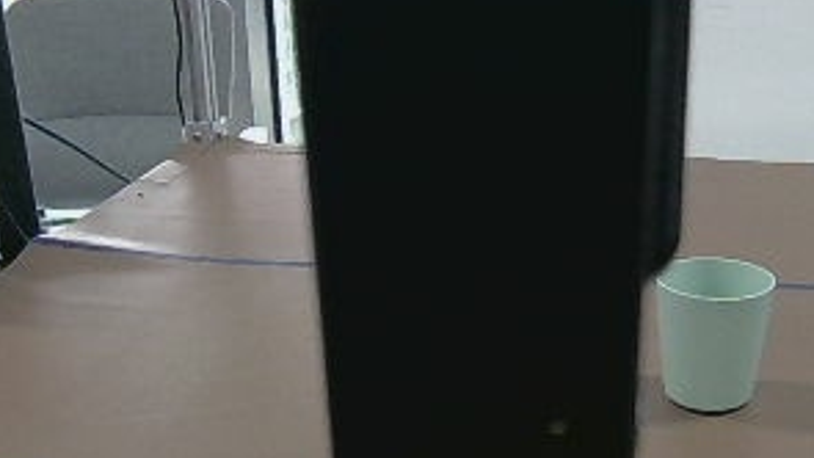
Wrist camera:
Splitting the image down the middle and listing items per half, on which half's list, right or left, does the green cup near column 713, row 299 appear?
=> Right
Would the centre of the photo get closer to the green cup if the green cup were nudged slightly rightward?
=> No
